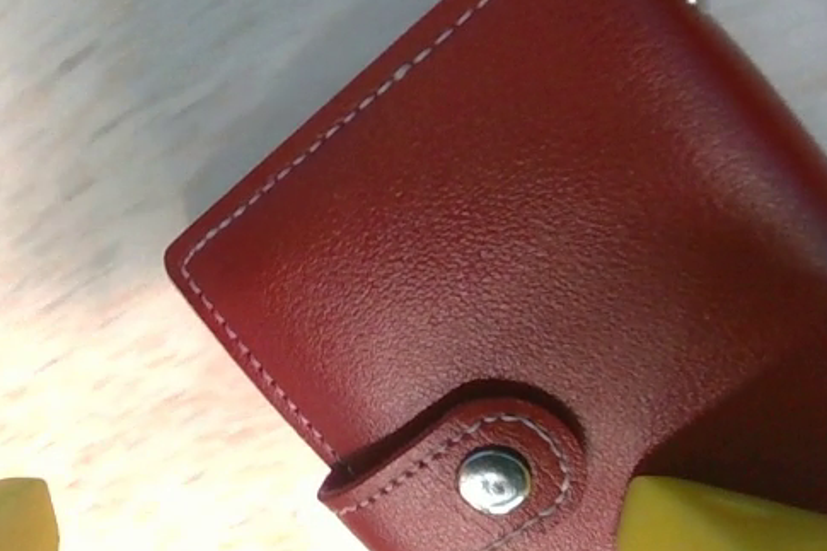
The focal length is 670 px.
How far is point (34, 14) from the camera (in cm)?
10.7
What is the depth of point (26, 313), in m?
0.129
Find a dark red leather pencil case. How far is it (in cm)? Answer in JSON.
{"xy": [544, 224], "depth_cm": 8.1}
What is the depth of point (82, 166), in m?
0.114
